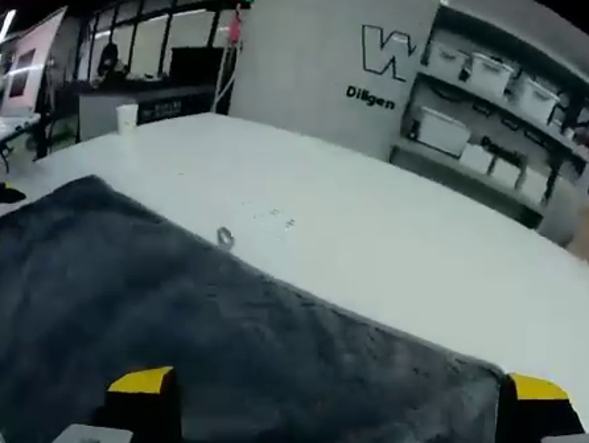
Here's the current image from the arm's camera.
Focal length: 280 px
<question>If you measured straight from the spot at (402,247) to the spot at (358,298) with a ruler, what would you get?</question>
<answer>Straight-line distance, the spot at (402,247) to the spot at (358,298): 0.141 m.</answer>
<question>Tell me if the spot at (239,254) is farther away than the spot at (312,180). (yes/no)</question>
<answer>no</answer>
<question>Please compute the straight-line distance between the spot at (377,217) and the spot at (295,176).</question>
<answer>The distance of the spot at (377,217) from the spot at (295,176) is about 0.152 m.</answer>
<question>From this vantage point, how far off is the spot at (358,298)?</question>
<answer>Along the camera's viewing axis, the spot at (358,298) is 0.291 m out.</answer>
